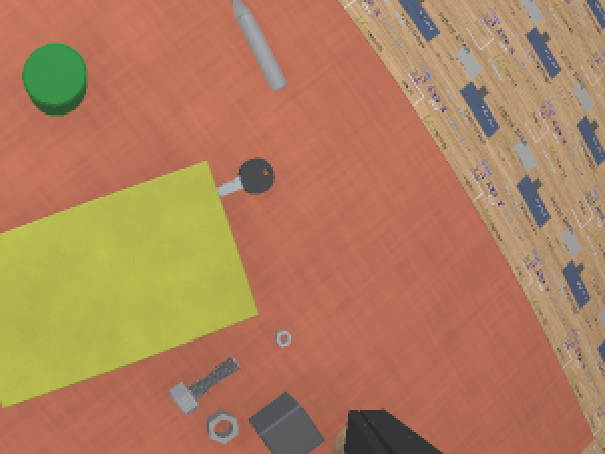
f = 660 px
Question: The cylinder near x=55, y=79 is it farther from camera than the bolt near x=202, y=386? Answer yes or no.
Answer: No

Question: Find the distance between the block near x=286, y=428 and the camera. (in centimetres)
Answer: 41.2 cm

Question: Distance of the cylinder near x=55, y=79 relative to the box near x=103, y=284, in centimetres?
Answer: 12.5 cm

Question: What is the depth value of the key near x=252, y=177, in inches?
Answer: 16.8 in

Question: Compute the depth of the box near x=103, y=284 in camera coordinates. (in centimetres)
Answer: 37.9 cm

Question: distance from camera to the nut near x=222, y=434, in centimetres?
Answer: 42.7 cm

